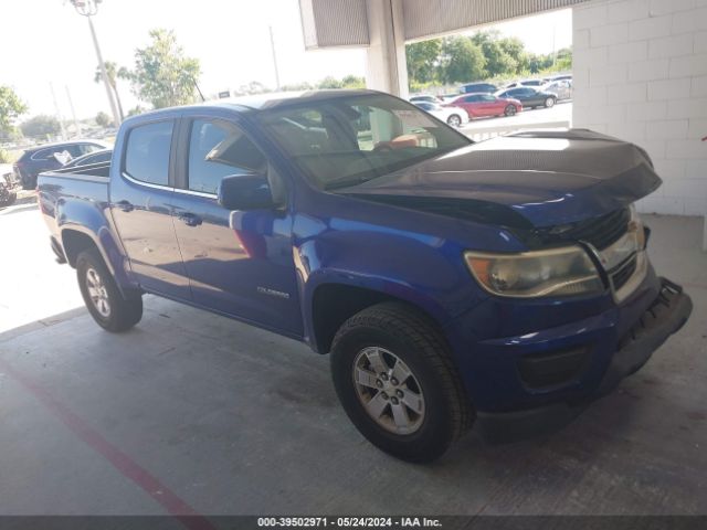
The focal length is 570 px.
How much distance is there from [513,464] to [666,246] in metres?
3.87

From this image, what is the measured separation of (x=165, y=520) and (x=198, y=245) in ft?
5.48

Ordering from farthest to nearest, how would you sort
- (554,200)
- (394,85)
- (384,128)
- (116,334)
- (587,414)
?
(394,85)
(116,334)
(384,128)
(587,414)
(554,200)

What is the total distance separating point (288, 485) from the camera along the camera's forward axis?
2846 millimetres

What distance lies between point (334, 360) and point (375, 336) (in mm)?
365

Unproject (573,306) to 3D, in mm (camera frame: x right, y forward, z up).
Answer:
(907, 2340, -171)

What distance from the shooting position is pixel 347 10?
30.9ft

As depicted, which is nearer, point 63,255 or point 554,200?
point 554,200

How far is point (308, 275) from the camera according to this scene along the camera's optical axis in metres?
2.95

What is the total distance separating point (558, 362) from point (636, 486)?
2.47ft

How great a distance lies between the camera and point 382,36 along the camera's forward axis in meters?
9.60

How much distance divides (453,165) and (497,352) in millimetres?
1065

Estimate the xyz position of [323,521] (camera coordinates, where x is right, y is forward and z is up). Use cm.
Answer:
(-14, 258, -117)

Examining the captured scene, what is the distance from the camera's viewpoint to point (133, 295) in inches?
196

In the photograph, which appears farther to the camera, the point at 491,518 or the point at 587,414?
the point at 587,414

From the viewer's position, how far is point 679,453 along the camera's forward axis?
2.73m

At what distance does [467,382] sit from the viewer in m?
2.47

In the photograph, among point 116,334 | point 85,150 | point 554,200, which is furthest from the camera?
point 85,150

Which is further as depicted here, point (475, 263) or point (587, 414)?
point (587, 414)

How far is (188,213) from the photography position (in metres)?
3.67

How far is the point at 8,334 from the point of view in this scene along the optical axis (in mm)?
5594

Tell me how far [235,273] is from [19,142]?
57.4m

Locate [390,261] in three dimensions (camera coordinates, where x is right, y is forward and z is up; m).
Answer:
(0.17, 2.55, 0.02)
